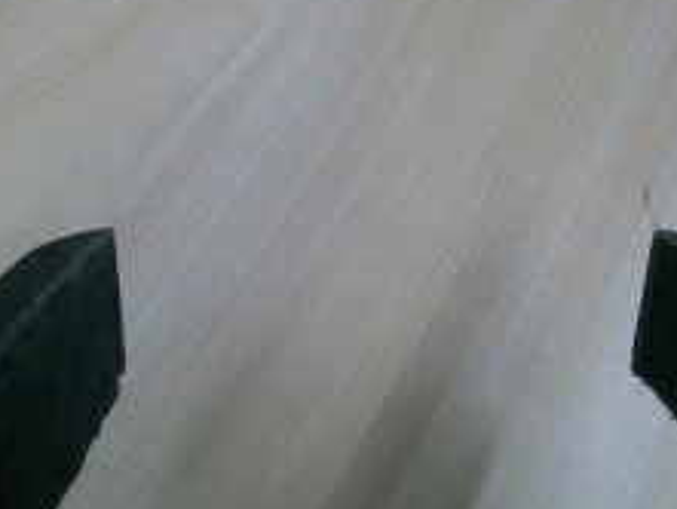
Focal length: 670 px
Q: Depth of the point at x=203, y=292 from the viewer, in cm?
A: 14
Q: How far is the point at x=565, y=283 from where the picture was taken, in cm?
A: 15
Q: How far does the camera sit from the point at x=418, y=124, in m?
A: 0.16
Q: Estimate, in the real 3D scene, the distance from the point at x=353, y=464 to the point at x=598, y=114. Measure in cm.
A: 10
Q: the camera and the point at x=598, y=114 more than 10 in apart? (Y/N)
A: N
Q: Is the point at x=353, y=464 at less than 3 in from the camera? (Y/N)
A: N
